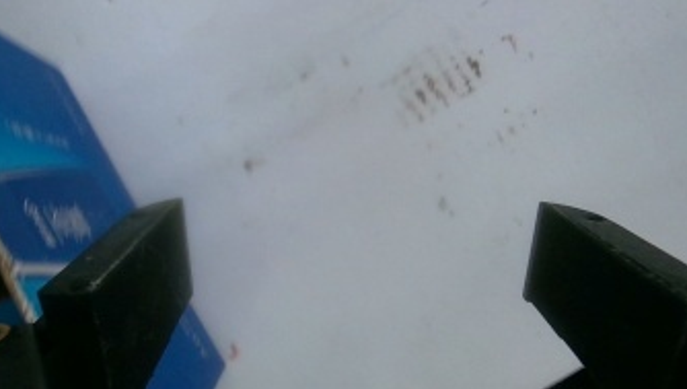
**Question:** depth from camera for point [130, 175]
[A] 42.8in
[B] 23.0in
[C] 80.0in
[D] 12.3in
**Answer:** D

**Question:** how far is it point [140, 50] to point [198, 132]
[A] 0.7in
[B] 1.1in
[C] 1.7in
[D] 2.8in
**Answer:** D

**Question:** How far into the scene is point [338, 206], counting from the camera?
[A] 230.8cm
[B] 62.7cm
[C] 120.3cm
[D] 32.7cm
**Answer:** D

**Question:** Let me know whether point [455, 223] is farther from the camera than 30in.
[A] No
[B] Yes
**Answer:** A

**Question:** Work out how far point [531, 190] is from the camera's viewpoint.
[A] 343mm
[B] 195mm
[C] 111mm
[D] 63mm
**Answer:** A

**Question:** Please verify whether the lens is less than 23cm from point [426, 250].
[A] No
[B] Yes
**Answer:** A

